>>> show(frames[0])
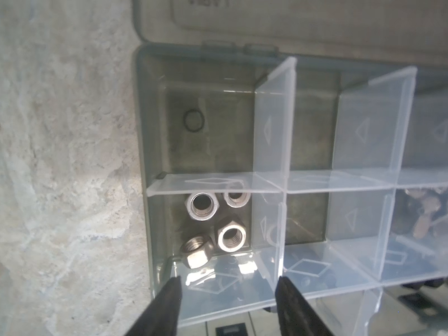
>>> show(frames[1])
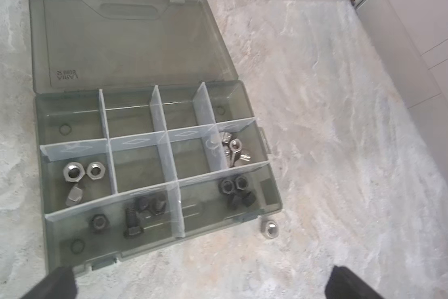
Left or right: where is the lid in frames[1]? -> Left.
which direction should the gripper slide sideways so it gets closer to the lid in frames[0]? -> Right.
